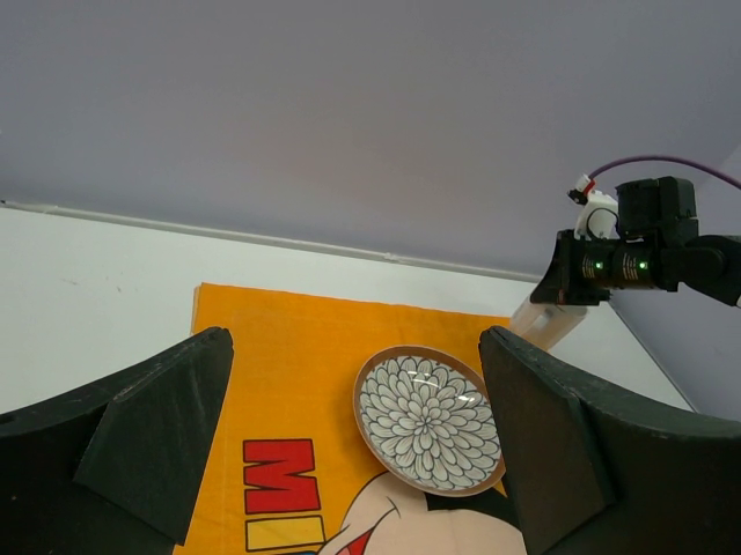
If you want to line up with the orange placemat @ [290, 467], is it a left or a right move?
Left.
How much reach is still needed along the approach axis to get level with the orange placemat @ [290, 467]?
About 6.5 centimetres.
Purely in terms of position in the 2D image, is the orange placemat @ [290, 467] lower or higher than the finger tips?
Lower.
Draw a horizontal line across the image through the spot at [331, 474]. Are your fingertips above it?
Yes.
